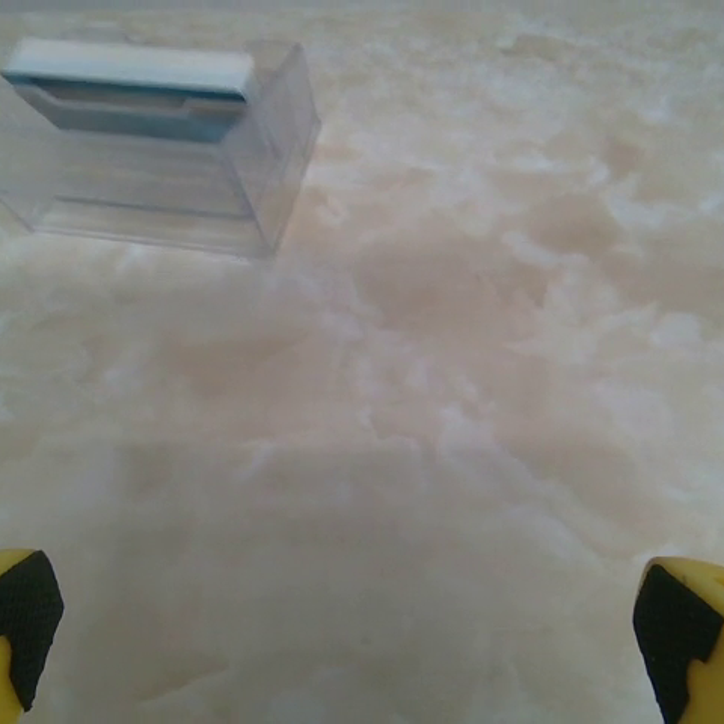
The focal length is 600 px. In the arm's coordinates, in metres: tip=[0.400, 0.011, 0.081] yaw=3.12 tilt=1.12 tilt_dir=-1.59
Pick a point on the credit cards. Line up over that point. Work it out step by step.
Credit cards: at (121, 88)
Going straight down, the gripper lands at: (340, 673)
Offset right in the image: about -0.074 m
Offset up in the image: about 0.159 m
Image right, in the arm's axes = (cos(yaw), sin(yaw)) = (cos(3.12), sin(3.12)) = (-1.000, 0.022)
Image up, in the arm's axes = (-sin(yaw), cos(yaw)) = (-0.022, -1.000)
Move = offset right * image right + offset up * image up = -0.074 * (-1.000, 0.022) + 0.159 * (-0.022, -1.000) = (0.071, -0.161) m
Goal = tip + move = (0.400, 0.011) + (0.071, -0.161) = (0.471, -0.150) m
Length of the move = sqrt(0.071^2 + (-0.161)^2) = 0.176 m
Lined up already (within 0.02 m)? 0.176 >= 0.02, so no
